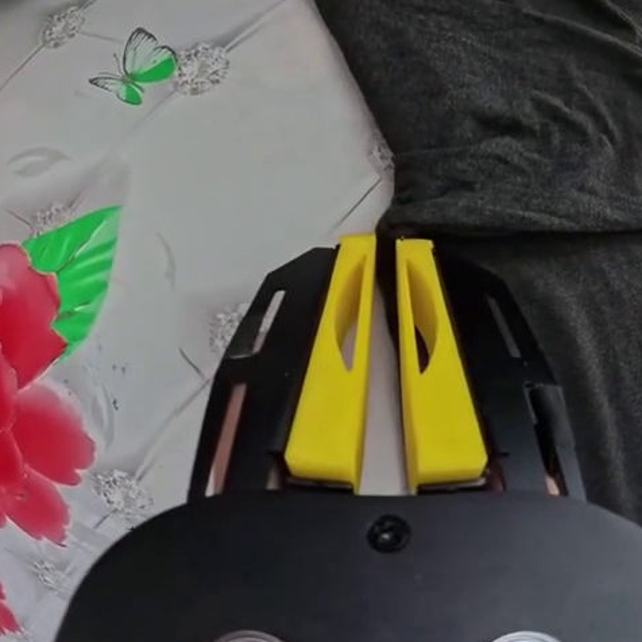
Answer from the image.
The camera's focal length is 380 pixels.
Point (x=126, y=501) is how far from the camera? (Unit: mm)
About 206 mm
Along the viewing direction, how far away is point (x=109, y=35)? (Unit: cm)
About 18.4 cm
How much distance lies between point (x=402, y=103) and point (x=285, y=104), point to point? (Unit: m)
About 0.065 m
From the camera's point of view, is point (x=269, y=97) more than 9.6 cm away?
Yes
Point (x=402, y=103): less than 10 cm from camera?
No
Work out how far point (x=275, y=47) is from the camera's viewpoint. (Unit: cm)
About 18.4 cm
